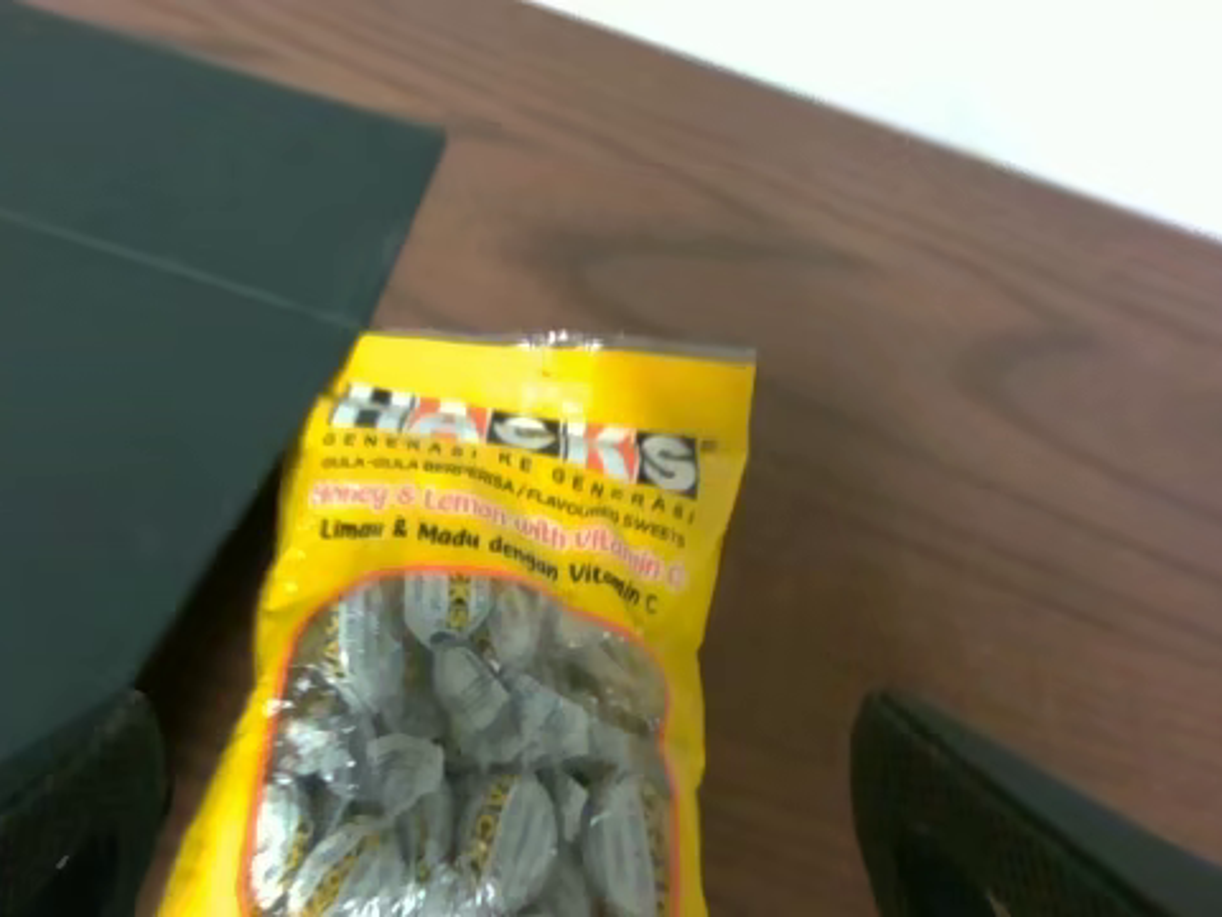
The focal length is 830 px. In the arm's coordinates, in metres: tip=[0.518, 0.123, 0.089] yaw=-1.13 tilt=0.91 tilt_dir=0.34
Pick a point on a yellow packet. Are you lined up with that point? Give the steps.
Yellow packet: pixel (464, 762)
Where the gripper would land if lowered vertically: (450, 805)
Offset right in the picture ~ 0.002 m
Offset up in the picture ~ 0.007 m
Picture right, in the arm's axes = (cos(yaw), sin(yaw)) = (cos(-1.13), sin(-1.13)) = (0.427, -0.904)
Picture up, in the arm's axes = (-sin(yaw), cos(yaw)) = (0.904, 0.427)
Move = offset right * picture right + offset up * picture up = 0.002 * (0.427, -0.904) + 0.007 * (0.904, 0.427) = (0.007, 0.001) m
Target = tip + move = (0.518, 0.123) + (0.007, 0.001) = (0.525, 0.124) m
Distance to move = sqrt(0.007**2 + 0.001**2) = 0.007 m
Lined up (within 0.02 m)? 0.007 < 0.02, so yes
